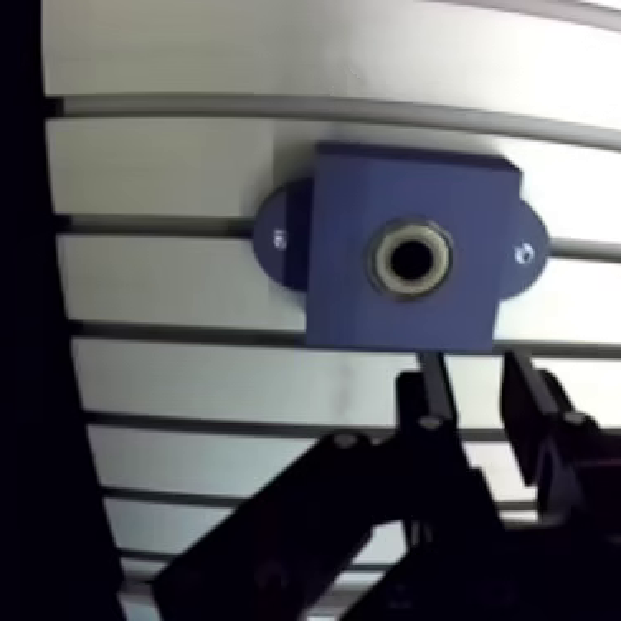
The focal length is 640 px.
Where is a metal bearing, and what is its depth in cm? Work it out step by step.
Location: (412, 246)
Edge pixels: (369, 260), (450, 260)
Span in pixels = 450 − 369 = 81 px
Real span ≈ 3.0 cm
Depth = focal length × real span / span in pixels = 640 × 3.0 / 81 = 23.7 cm
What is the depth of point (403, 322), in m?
0.246
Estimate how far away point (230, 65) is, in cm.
22.0
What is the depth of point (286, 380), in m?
0.285
